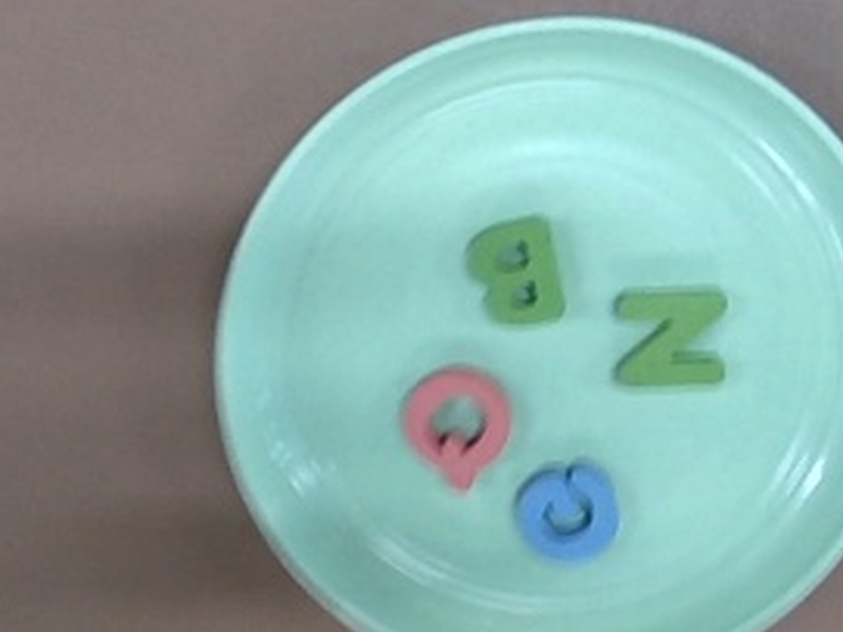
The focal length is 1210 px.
### In the picture, would the pink-red round capital at 455,428 be moved right or left to get to the pale green plate at 738,157?
right

### Assuming the pink-red round capital at 455,428 stays put, should the pale green plate at 738,157 be carried down or up in the picture to reach it?
down

### With the gripper fingers opening to 29 centimeters, is the pale green plate at 738,157 narrow enough to fit between them? Write 1 for yes and 0 for no.
1

